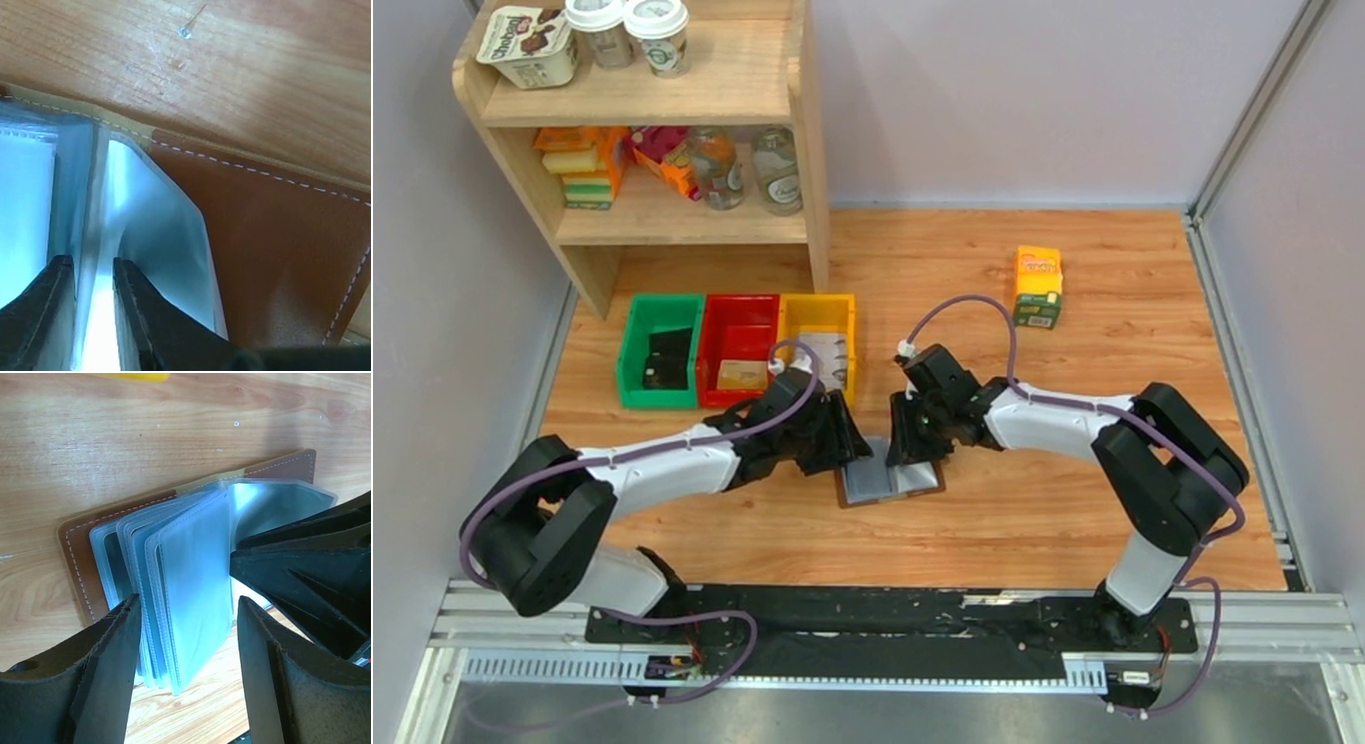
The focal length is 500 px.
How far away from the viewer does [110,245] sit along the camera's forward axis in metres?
0.139

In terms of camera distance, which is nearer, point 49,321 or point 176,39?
point 49,321

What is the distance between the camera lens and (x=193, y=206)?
0.131m

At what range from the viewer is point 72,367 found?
165 millimetres

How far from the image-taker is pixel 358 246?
125 millimetres

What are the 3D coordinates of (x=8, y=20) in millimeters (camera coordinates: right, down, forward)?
(-48, -44, 129)

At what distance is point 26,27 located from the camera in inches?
5.06

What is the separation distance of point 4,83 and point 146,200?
0.175ft

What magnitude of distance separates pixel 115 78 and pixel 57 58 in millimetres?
17

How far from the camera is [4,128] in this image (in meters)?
0.123

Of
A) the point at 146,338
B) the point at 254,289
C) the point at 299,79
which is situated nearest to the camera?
the point at 146,338

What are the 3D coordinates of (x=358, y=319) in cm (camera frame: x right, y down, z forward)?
(4.3, 3.4, 13.4)

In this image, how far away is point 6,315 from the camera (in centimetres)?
9.0

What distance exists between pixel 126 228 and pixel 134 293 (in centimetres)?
3.0

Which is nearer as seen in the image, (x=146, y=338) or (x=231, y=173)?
(x=146, y=338)

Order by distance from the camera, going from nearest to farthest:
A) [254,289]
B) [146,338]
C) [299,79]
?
[146,338], [299,79], [254,289]

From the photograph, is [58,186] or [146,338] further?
[58,186]

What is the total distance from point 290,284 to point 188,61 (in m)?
0.062

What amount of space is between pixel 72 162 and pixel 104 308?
4.9cm

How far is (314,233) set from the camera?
4.99 inches

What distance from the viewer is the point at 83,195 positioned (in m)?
0.135

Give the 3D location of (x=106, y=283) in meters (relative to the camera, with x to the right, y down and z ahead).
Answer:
(-0.024, 0.029, 0.145)

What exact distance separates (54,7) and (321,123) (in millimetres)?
71
